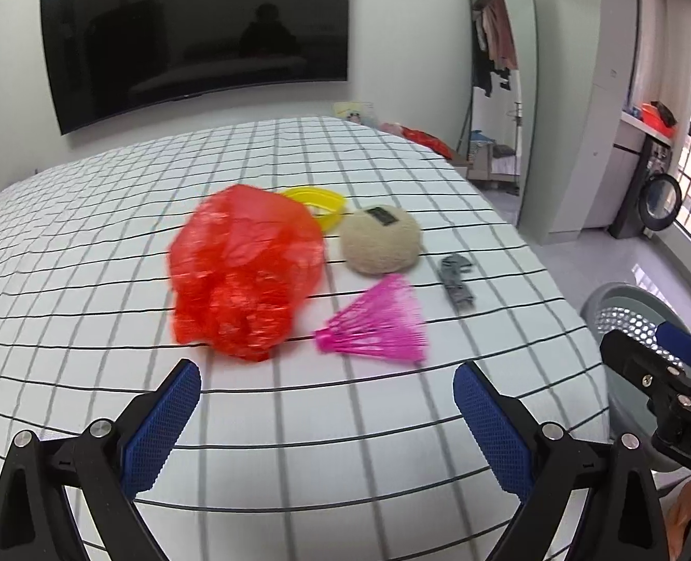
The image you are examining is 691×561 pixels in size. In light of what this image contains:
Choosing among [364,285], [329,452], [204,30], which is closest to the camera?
[329,452]

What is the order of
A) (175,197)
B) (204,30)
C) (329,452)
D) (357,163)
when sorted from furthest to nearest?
(204,30) → (357,163) → (175,197) → (329,452)

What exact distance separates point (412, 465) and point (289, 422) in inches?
3.00

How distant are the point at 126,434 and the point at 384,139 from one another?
0.57m

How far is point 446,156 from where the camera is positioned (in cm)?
138.9

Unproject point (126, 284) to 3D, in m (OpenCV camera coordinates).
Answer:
(-0.204, 0.005, 0.247)

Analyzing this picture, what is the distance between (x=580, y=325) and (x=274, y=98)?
141.0cm

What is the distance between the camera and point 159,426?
0.07 metres

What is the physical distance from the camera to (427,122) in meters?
1.43

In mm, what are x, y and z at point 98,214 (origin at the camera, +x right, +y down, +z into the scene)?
(-345, -92, 341)

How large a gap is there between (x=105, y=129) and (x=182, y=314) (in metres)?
1.57

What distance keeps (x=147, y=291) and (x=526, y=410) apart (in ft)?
0.93

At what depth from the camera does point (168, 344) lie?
20.6cm

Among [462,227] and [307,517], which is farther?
[462,227]

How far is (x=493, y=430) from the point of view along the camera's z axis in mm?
80

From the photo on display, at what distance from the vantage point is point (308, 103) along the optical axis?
1.27 metres

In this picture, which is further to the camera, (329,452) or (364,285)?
(364,285)

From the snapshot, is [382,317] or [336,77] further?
[336,77]

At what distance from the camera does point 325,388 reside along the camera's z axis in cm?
19.2

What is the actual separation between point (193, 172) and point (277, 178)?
0.14 metres

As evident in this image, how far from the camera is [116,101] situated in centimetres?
96.6

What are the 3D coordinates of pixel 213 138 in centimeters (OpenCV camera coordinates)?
(-25.5, -27.7, 53.9)

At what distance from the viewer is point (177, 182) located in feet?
1.31
